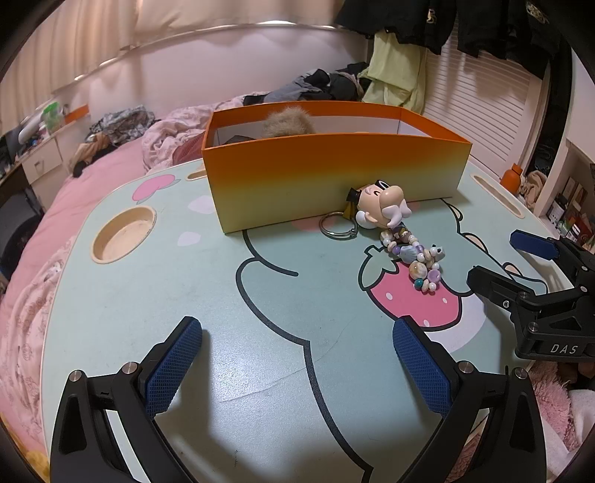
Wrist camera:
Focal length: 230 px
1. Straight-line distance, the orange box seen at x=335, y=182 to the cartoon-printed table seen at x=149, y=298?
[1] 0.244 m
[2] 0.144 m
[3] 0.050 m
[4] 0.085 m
2
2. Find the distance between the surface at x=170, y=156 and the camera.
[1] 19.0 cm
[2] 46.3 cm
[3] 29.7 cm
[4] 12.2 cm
2
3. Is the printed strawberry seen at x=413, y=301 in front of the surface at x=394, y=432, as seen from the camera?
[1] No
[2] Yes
1
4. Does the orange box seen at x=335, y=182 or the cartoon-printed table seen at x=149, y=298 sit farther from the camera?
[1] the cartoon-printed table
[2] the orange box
2
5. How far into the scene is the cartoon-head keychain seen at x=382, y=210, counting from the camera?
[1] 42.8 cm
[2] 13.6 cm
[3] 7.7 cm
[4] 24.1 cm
2
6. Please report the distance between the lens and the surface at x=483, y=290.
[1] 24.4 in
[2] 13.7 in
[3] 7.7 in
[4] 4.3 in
4
